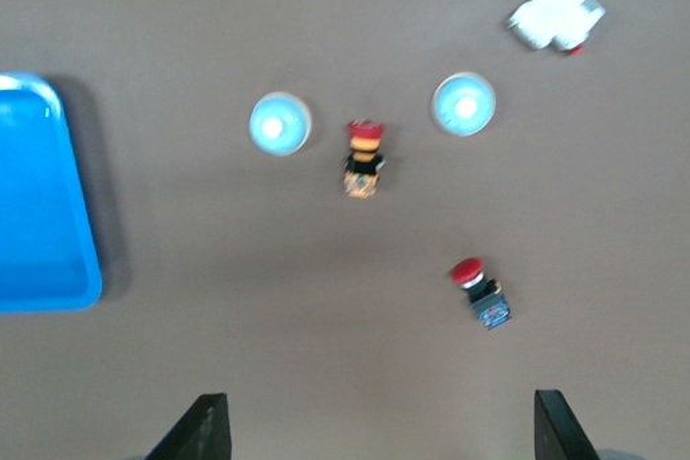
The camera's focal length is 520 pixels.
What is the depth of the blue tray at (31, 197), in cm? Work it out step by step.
Real size ≈ 26.4 cm
Edge pixels: (43, 79), (43, 310)
Size in pixels = 310 - 79 = 231 px
Distance = focal length × real size / size in pixels = 520 × 26.4 / 231 = 59.4 cm
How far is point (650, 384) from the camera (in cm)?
63.9
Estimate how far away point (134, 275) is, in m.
0.615
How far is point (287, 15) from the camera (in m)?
0.535
